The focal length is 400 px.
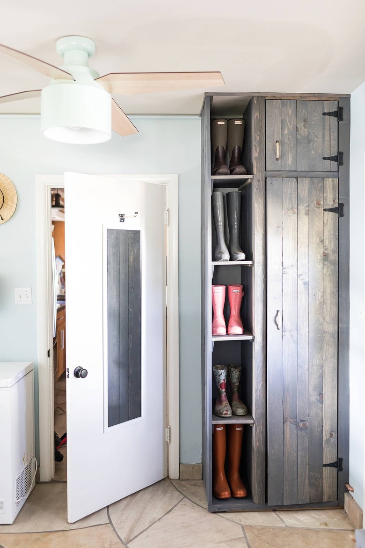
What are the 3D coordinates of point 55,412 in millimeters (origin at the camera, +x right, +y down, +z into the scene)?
(-1231, 1345, 3924)

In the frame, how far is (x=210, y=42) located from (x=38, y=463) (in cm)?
278

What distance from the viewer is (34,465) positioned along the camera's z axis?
271 centimetres

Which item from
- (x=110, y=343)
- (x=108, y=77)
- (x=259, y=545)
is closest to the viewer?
(x=108, y=77)

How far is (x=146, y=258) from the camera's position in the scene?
2.68 meters

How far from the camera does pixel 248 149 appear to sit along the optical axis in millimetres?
2492

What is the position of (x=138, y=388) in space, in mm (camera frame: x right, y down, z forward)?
(-290, 756, 2676)

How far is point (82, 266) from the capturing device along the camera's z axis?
240cm

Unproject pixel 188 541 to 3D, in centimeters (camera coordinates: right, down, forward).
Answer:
(3, 144, 218)

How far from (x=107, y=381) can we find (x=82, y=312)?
48cm

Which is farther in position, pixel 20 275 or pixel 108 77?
pixel 20 275

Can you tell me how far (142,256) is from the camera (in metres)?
2.67

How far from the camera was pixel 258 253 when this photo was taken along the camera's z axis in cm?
241

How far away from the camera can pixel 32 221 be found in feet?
8.96

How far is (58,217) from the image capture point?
17.7ft

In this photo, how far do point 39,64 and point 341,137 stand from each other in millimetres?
1773

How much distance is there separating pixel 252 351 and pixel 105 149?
1.65 meters

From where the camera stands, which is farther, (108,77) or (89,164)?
(89,164)

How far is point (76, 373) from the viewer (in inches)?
93.3

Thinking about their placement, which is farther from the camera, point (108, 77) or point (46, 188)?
point (46, 188)

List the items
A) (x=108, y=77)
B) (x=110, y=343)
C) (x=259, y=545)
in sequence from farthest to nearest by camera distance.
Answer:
(x=110, y=343)
(x=259, y=545)
(x=108, y=77)

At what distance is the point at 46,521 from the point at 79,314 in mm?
1220

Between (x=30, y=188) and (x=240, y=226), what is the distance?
1.43m
